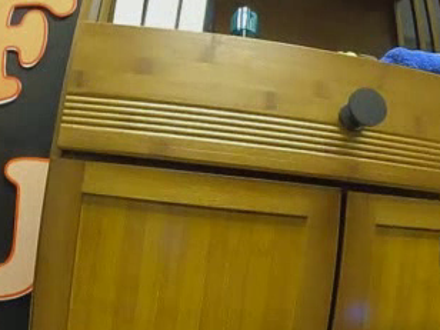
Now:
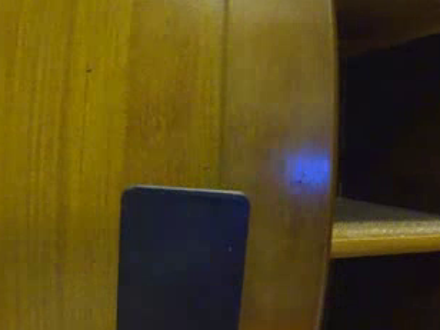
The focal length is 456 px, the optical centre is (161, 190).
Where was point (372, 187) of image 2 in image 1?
hidden
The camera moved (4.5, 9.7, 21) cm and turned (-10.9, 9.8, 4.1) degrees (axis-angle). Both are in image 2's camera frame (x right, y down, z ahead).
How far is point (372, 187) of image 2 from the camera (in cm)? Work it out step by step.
Match in image 1: hidden, so can't triangulate
Depth ≈ 54.6 cm
